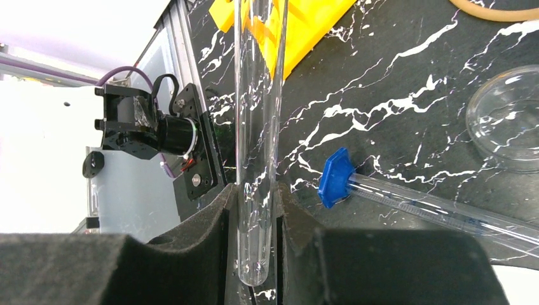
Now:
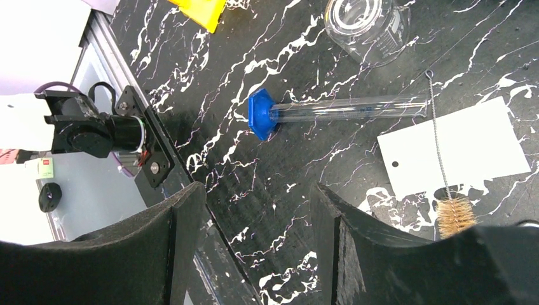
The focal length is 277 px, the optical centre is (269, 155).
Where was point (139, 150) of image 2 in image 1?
[185, 156]
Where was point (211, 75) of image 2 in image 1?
[283, 105]
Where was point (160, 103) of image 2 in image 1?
[219, 114]
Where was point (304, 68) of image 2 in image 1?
[402, 136]
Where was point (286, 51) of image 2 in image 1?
[384, 109]
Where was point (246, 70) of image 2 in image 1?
[326, 113]
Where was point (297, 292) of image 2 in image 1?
out of view
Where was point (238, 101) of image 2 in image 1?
[306, 144]
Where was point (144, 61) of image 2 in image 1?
[213, 63]
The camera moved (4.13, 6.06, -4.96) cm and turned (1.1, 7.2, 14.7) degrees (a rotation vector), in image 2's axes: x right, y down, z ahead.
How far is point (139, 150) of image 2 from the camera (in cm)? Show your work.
In image 1: (185, 156)
Lens distortion: small
Corrected for the turn = (185, 156) rotated by (-1.1, -7.2, -14.7) degrees = (149, 188)
Shift in y = 188 − 150 = 38 px
Pixels from centre = 188 − 155 = 33 px
Depth = (focal length × move down − pixels from centre × move ahead) / shift = (277 × 6.06 − 33 × (-4.96)) / 38 = (1678.62 − (-163.68)) / 38 = 1842.3 / 38 = 48.5 cm
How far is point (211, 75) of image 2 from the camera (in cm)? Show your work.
In image 1: (283, 105)
Lens distortion: small
Corrected for the turn = (283, 105) rotated by (-1.1, -7.2, -14.7) degrees = (236, 113)
Shift in y = 113 − 75 = 38 px
Pixels from centre = 113 − 155 = -42 px
Depth = (focal length × move down − pixels from centre × move ahead) / shift = (277 × 6.06 − (-42) × (-4.96)) / 38 = (1678.62 − 208.32) / 38 = 1470.3 / 38 = 38.7 cm
